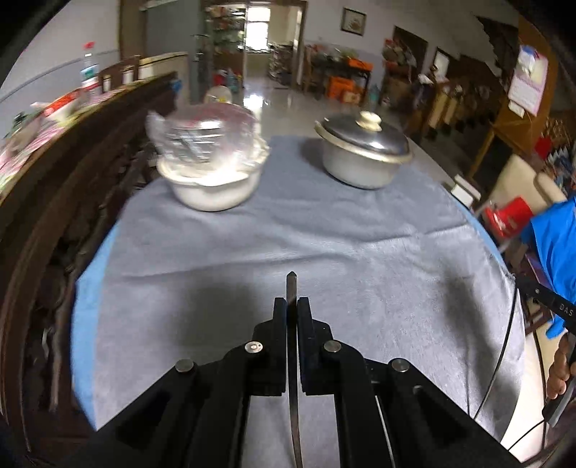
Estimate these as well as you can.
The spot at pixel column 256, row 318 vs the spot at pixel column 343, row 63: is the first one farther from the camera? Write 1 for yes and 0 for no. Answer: 0
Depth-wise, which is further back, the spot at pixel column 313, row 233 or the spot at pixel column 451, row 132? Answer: The spot at pixel column 451, row 132
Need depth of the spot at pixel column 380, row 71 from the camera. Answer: 3.19 meters
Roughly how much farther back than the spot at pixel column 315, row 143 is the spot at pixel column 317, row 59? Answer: 2.29 meters
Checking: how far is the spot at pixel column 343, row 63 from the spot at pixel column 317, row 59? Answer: 0.50 meters
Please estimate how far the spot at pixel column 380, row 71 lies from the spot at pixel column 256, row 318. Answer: 5.14 meters
